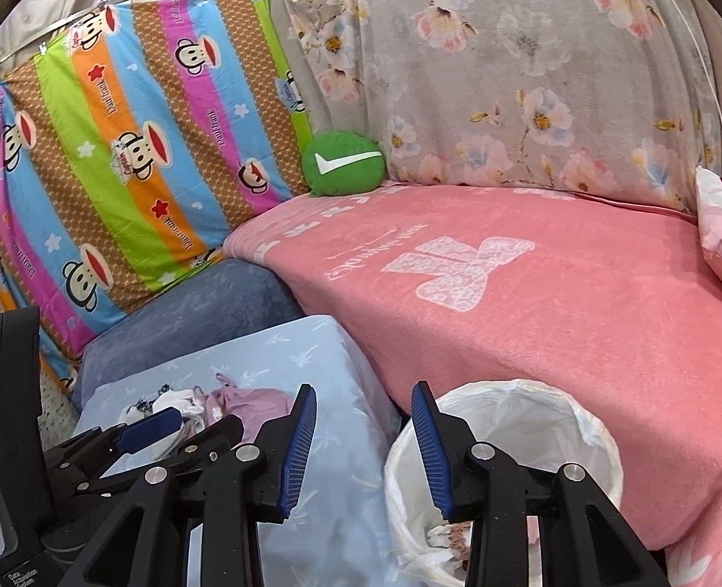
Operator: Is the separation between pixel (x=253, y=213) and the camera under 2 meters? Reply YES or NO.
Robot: YES
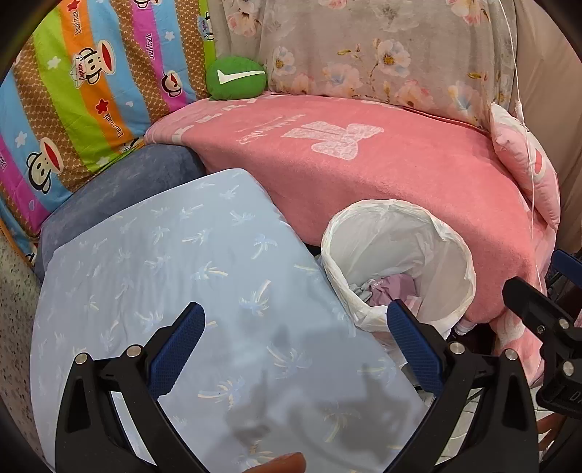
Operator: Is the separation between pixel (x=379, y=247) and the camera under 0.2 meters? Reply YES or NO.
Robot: NO
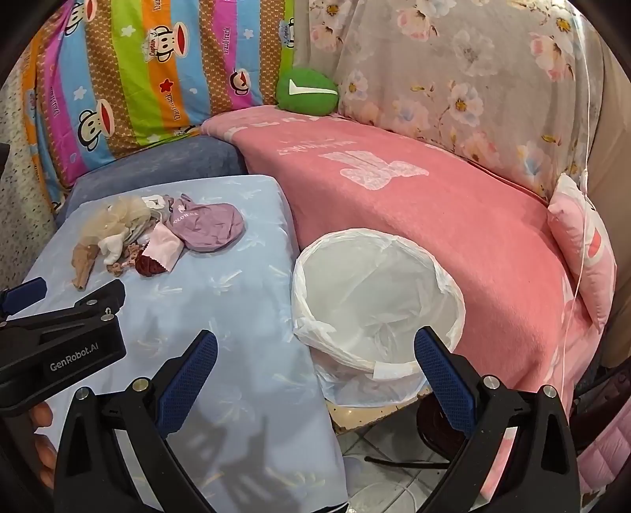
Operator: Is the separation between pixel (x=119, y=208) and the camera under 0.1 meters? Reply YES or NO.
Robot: NO
